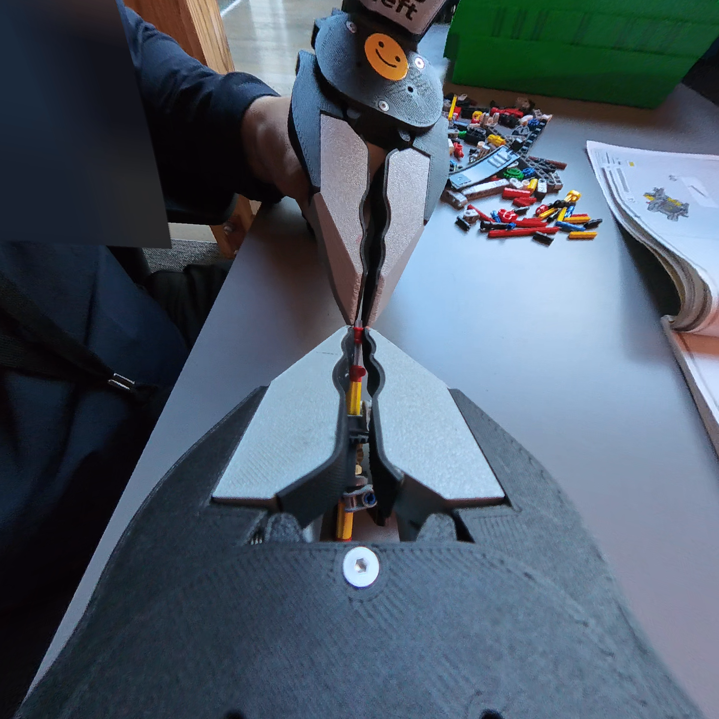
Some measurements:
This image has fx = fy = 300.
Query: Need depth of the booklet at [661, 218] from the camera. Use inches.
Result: Somewhere near 10.6 inches.
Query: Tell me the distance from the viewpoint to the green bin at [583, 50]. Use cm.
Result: 36.0 centimetres from the camera.
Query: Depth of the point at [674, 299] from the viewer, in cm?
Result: It's about 23.3 centimetres away.
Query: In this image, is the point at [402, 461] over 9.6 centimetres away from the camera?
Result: no
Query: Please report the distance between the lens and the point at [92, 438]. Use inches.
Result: Somewhere near 7.6 inches.
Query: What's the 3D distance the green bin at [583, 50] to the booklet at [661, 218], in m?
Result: Approximately 0.259 metres.
